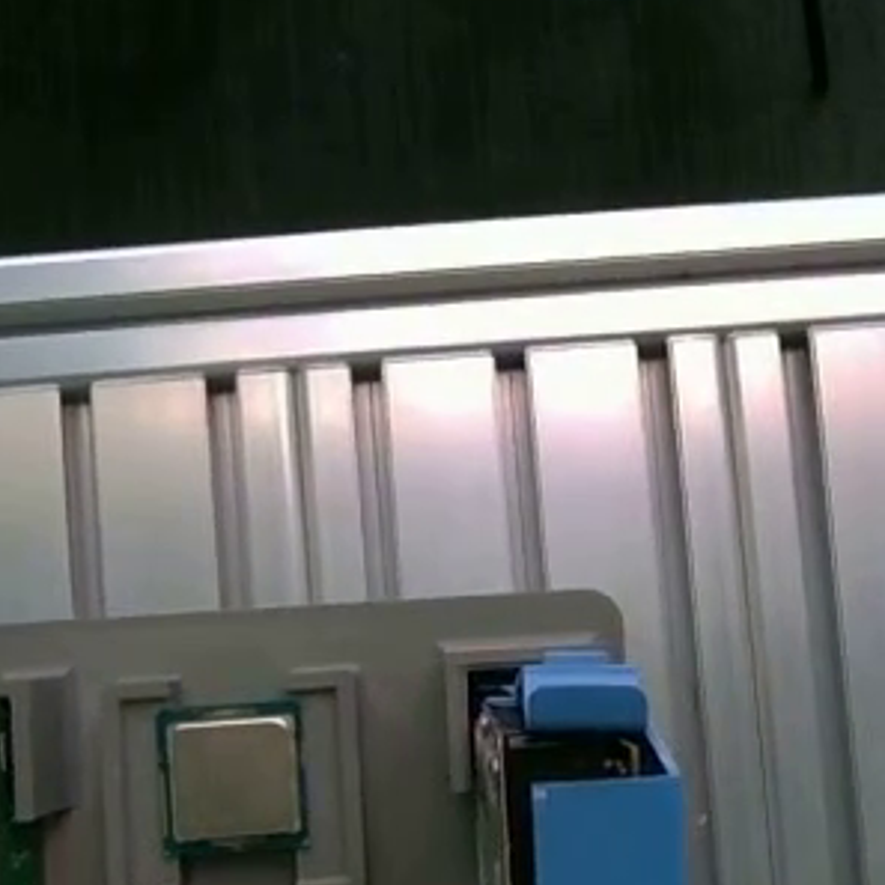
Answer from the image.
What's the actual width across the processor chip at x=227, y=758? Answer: 1.3 inches
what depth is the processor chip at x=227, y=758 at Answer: 11.6 inches
